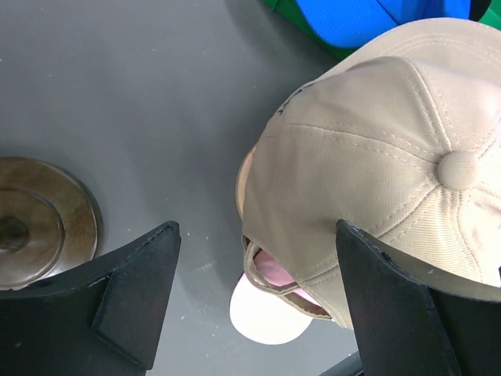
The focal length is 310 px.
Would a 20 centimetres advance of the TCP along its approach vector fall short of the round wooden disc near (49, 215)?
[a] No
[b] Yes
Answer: [a] No
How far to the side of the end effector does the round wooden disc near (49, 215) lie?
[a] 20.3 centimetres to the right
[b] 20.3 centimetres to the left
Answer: [b] 20.3 centimetres to the left
